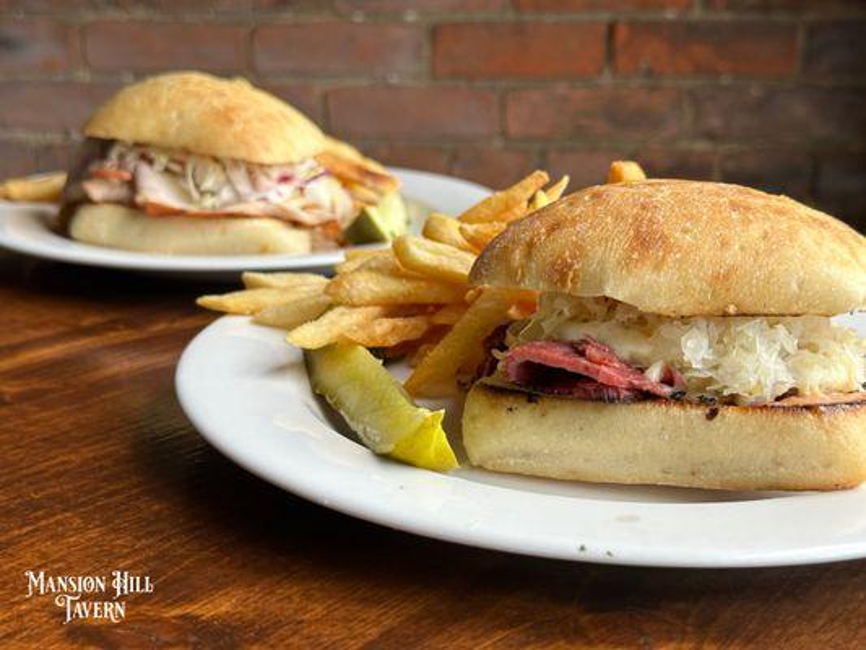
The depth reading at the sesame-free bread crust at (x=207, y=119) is 923 millimeters.
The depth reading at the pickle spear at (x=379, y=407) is 634 millimeters.
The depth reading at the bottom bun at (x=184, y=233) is 904 millimeters.
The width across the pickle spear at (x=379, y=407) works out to 22 millimeters.
